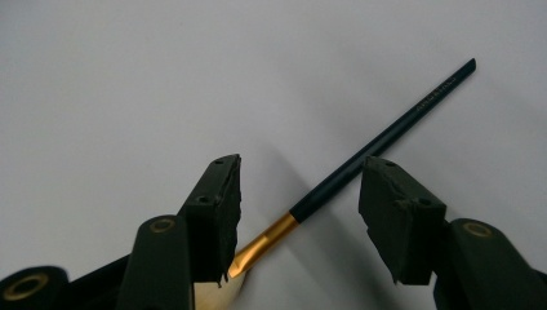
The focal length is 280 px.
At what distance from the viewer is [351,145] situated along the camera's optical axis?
12.9 cm

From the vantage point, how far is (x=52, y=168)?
0.533ft

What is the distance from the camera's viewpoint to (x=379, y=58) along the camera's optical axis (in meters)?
0.139

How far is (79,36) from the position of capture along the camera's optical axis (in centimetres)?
19.1

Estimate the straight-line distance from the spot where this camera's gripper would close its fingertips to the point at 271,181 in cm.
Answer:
2.3

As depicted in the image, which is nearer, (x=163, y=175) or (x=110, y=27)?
(x=163, y=175)

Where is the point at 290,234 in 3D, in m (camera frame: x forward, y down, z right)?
(0.124, 0.035, 0.008)

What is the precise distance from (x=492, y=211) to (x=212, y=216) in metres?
0.110

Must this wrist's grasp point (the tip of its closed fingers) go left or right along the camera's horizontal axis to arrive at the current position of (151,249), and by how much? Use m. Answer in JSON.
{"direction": "left", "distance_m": 0.035}

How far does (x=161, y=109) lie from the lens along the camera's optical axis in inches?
6.21

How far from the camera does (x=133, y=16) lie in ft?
0.607

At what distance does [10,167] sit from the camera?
0.169 m

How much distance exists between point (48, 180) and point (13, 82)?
8.7 centimetres

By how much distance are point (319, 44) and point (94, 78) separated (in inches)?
5.53

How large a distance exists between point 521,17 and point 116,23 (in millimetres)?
229

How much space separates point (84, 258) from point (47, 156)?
0.227 feet

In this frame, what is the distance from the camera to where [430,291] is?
0.338 ft

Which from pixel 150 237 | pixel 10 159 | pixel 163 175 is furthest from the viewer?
pixel 10 159

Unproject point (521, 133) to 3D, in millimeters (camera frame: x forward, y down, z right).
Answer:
(116, -9, 104)

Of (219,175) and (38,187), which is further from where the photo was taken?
(38,187)

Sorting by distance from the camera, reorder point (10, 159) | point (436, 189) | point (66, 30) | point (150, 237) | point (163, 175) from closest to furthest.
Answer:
point (150, 237) < point (436, 189) < point (163, 175) < point (10, 159) < point (66, 30)

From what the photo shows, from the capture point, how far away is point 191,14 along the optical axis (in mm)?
174

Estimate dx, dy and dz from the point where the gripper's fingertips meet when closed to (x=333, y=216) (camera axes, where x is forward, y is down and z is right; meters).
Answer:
(0.010, 0.020, 0.017)

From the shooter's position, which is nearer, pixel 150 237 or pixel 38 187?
pixel 150 237

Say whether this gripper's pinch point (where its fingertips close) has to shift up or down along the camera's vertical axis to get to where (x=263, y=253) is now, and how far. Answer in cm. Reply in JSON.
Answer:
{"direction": "down", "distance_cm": 3.6}

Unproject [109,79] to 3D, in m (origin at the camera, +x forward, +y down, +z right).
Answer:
(0.173, -0.047, -0.102)

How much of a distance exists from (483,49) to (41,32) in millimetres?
276
